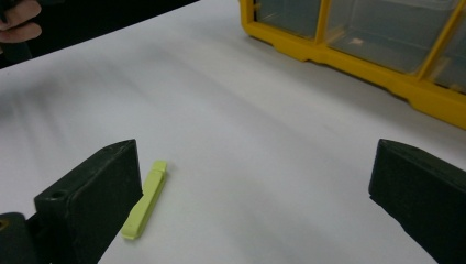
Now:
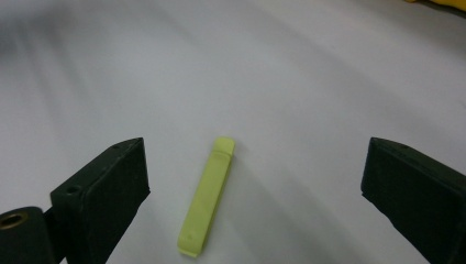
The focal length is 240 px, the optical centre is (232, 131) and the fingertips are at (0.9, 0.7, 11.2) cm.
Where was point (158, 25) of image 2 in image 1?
[124, 90]
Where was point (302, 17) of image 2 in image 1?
[230, 76]
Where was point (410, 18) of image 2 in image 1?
[301, 72]
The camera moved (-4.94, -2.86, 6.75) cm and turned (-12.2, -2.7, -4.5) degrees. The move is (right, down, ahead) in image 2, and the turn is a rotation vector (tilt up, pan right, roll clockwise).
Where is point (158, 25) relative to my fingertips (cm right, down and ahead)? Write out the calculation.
Match in image 1: (124, 90)
Lens distortion: small, but the parallax is too slight for a reliable depth
Depth by eye ≈ 23.6 cm
Right of the camera = (x − centre x) × depth / focal length = (158 − 232) × 23.6 / 240 = -7.3 cm
Down from the camera = (y − centre y) × depth / focal length = (25 − 131) × 23.6 / 240 = -10.4 cm
Offset = (right, down, depth) − fingertips = (-7.3, -10.4, 23.6) − (0.9, 0.7, 11.2) = (-8.2, -11.1, 12.4) cm
Is that point where the fingertips would close? no
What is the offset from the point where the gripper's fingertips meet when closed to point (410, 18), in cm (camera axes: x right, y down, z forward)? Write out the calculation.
Match in image 1: (301, 72)
Lens distortion: small
Without the rotation = (301, 72) rotated by (12.2, 2.7, 4.5) degrees = (326, 19)
Disparity in x = 326 − 410 = -84 px
Pixels from centre = 326 − 232 = 94 px
Depth = (focal length × move right − pixels from centre × move ahead) / disparity = (240 × (-4.94) − 94 × 6.75) / (-84) = (-1185.6 − 634.5) / (-84) = -1820.1 / (-84) = 21.7 cm
Right of the camera ≈ 16.3 cm
Down from the camera ≈ -10.4 cm
Offset = (right, down, depth) − fingertips = (16.3, -10.4, 21.7) − (0.9, 0.7, 11.2) = (15.4, -11.1, 10.5) cm
Is that point where the fingertips would close? no
